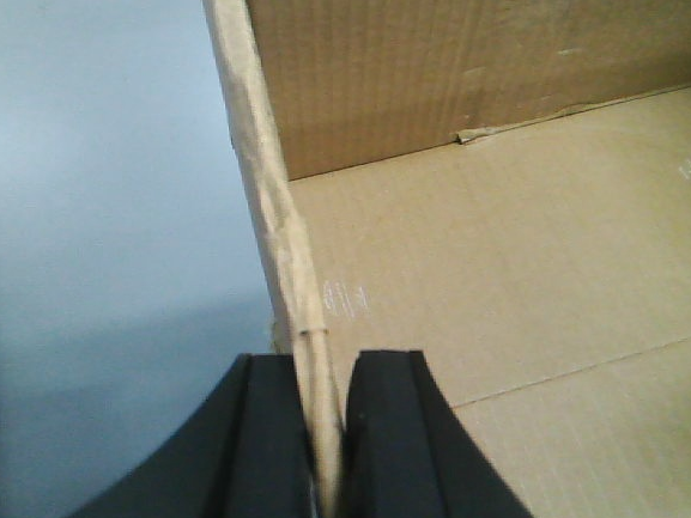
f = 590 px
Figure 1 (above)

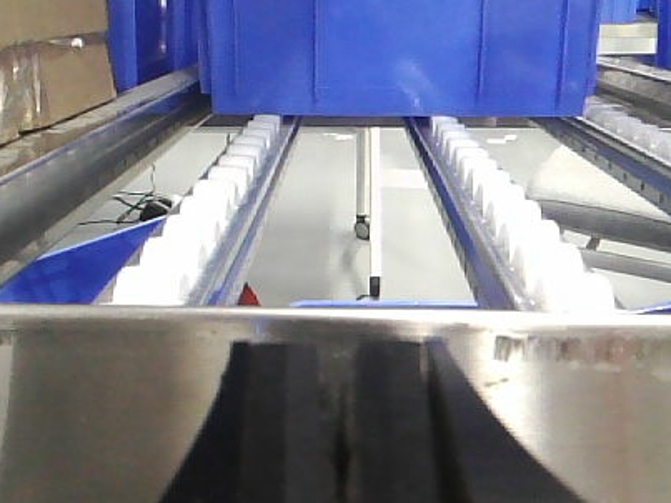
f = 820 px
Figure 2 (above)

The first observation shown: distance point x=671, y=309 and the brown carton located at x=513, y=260 8.1cm
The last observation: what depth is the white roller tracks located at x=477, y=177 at Somewhere near 48.7cm.
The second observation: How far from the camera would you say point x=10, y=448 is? 21.4cm from the camera.
